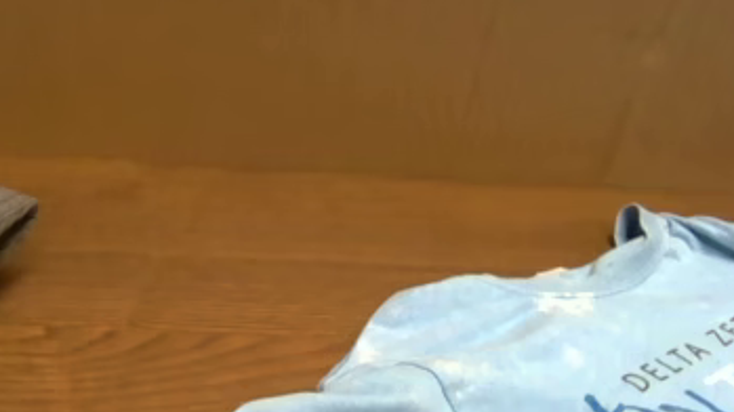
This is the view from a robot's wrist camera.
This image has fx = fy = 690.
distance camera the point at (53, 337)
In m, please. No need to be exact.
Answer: It's about 0.36 m away.
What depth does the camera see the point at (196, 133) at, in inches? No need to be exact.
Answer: 23 in or so.
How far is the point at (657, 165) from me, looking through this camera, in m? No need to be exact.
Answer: Approximately 0.69 m.
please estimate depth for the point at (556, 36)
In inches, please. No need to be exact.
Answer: Estimated at 24 in.
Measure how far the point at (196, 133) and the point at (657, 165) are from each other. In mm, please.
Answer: Somewhere around 430 mm.
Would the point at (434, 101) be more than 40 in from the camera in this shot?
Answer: no
